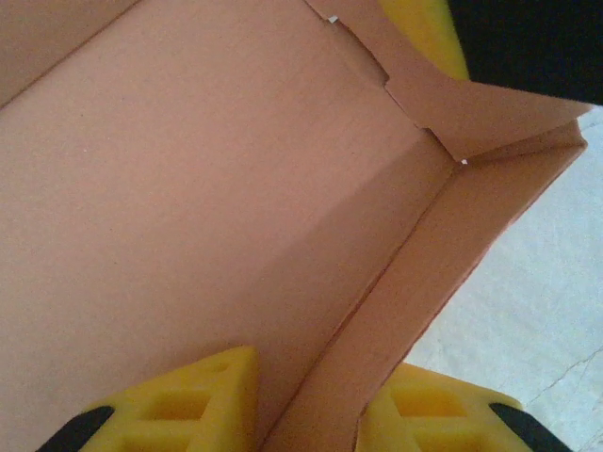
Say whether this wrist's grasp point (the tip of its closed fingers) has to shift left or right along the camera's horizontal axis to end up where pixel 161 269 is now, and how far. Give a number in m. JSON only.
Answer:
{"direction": "left", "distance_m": 0.034}

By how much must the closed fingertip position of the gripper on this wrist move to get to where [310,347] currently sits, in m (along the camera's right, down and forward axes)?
(0.003, -0.002, 0.009)

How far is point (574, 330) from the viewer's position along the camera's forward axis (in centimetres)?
13.9

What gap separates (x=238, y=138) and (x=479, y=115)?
0.067 meters

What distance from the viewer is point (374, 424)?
2.40 inches

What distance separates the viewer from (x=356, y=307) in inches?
4.14

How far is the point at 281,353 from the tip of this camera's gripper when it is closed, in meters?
0.008

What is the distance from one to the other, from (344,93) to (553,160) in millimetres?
58

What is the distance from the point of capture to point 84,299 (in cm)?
8.5

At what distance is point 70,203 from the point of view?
0.087m

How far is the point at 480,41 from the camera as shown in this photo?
0.214 ft

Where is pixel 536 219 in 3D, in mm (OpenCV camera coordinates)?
(93, -3, 142)

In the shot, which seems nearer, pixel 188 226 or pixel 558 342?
pixel 188 226

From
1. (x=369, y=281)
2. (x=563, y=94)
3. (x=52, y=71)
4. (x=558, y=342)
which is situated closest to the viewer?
(x=563, y=94)

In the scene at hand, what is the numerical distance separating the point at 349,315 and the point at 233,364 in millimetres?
39

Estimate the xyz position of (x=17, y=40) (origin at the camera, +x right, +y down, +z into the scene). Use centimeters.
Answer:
(-6.0, -4.1, 7.9)

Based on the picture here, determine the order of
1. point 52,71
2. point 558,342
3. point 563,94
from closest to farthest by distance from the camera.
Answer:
point 563,94, point 52,71, point 558,342

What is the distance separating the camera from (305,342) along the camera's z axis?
10.1 centimetres

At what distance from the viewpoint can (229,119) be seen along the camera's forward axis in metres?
0.101

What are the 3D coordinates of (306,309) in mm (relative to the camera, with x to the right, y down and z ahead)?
(3, 23, 102)

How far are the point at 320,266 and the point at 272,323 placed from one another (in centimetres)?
2.1

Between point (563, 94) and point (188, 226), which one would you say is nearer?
point (563, 94)

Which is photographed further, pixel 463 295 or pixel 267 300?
pixel 463 295

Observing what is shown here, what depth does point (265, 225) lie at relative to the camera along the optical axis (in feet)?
0.332

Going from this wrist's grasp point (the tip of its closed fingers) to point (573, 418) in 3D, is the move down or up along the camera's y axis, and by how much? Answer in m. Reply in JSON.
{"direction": "down", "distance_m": 0.033}

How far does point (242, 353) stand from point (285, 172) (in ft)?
0.162

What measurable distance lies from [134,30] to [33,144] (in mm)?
38
